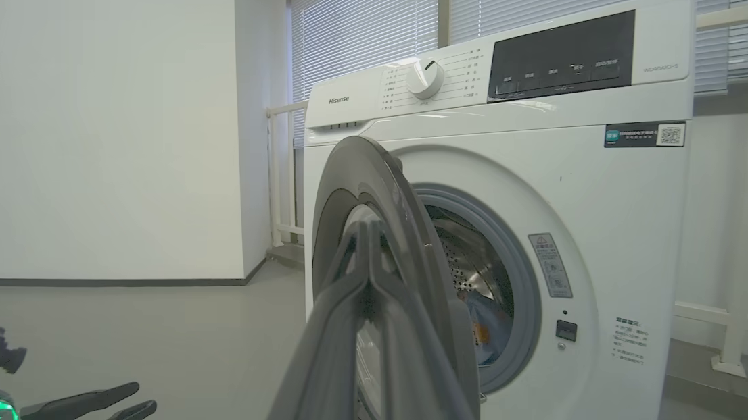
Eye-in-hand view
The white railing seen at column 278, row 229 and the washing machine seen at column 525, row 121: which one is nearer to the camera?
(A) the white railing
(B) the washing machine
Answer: (B)
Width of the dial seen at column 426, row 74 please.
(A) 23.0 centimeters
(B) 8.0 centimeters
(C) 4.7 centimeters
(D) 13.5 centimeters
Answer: (C)
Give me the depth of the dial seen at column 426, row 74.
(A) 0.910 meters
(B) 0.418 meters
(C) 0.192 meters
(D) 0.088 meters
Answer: (B)
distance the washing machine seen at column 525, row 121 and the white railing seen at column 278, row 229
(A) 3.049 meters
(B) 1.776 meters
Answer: (B)
